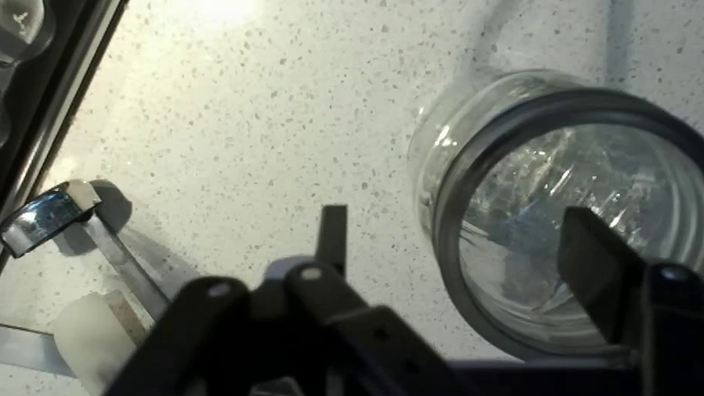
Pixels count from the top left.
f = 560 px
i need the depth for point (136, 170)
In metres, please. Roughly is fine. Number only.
0.35

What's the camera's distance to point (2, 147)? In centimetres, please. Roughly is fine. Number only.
32

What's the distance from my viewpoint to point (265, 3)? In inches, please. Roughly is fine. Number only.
13

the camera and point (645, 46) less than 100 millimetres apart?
no

